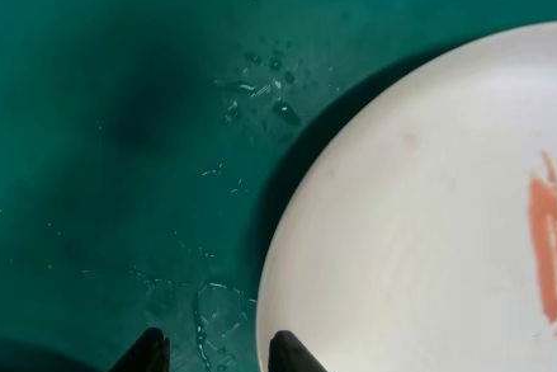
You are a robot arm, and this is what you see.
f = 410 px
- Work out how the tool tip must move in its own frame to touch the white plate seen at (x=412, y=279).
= Right: 7.5 cm / down: 2.3 cm / forward: 5.7 cm
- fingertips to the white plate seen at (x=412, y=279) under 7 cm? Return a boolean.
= False
